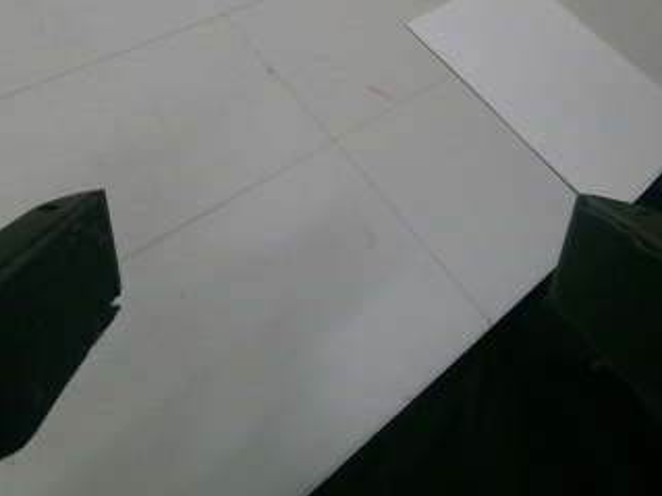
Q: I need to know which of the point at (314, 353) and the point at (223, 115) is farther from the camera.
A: point at (223, 115)
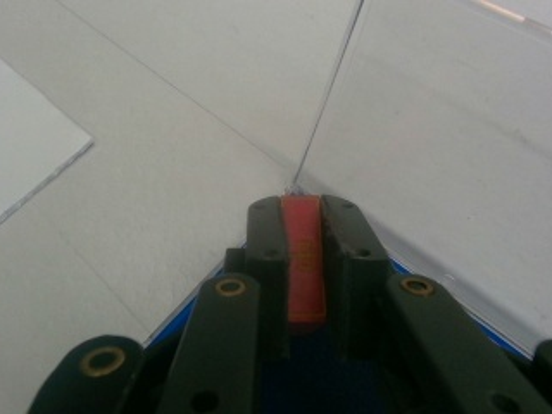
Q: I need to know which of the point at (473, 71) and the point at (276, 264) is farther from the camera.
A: point at (473, 71)
